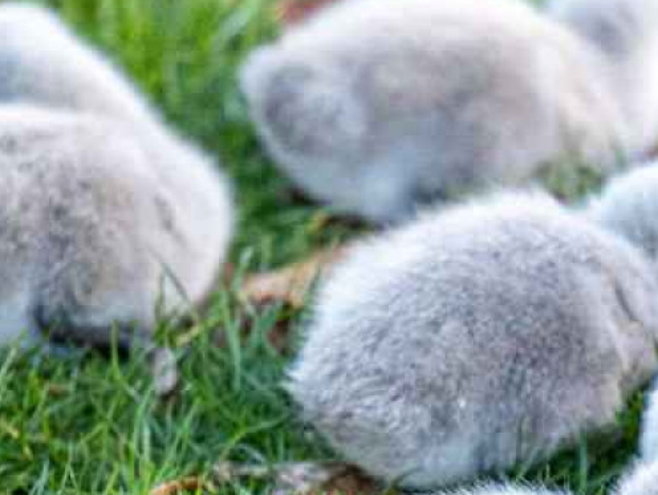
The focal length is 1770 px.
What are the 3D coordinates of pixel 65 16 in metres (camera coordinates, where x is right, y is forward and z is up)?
(-0.92, 6.32, 0.80)

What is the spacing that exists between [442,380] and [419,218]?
48.7 inches

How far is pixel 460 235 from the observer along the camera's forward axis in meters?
4.49

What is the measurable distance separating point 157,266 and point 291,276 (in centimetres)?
47

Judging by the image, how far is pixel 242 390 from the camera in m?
4.70

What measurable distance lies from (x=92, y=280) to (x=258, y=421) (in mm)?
599

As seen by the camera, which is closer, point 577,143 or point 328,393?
point 328,393

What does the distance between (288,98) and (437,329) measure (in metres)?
1.56

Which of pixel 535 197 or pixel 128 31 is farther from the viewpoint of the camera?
pixel 128 31

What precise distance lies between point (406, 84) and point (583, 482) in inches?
67.4

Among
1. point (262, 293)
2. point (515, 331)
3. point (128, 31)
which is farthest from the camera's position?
point (128, 31)

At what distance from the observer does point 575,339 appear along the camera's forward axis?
4.29 metres

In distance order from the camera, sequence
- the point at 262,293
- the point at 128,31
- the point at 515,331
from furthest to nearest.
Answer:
the point at 128,31
the point at 262,293
the point at 515,331

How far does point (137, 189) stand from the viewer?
16.2 ft

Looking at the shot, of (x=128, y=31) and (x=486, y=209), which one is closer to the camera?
(x=486, y=209)

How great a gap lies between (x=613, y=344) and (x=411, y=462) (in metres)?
0.58

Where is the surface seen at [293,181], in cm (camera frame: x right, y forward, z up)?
(-11, 578, 21)

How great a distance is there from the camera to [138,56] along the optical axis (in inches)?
241

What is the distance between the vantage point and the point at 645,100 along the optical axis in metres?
5.99

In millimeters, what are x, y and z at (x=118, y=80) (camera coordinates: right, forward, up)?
(-652, 5611, 519)

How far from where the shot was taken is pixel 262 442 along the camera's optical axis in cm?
456

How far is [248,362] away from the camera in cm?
481

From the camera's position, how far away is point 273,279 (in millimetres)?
5215
